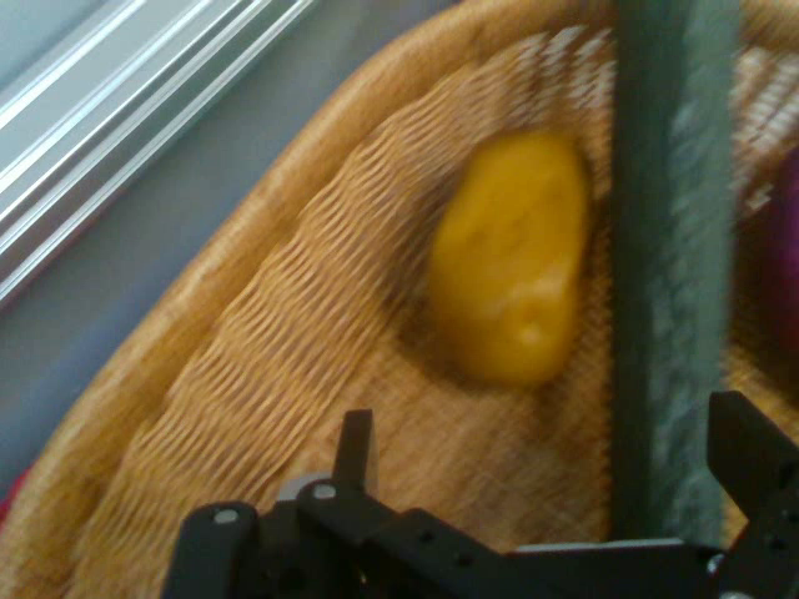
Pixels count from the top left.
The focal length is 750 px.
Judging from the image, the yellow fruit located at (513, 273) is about 3 inches long.
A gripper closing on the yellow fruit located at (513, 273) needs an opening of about 2 inches.
